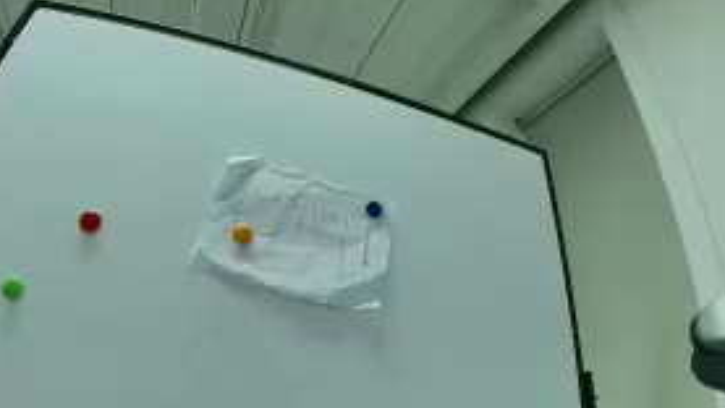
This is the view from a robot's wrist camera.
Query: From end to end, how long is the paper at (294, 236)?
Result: about 30.0 cm
